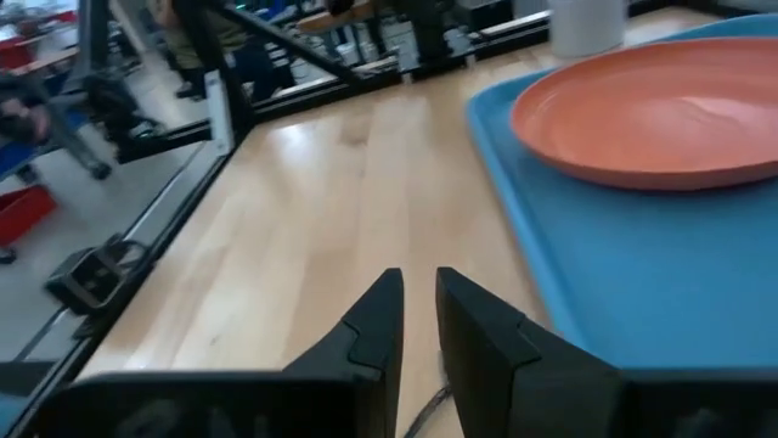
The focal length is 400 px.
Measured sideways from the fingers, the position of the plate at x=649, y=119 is 9.0 in right.
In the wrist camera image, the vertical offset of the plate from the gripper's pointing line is 0.6 in up.
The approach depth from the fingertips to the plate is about 10.6 in.
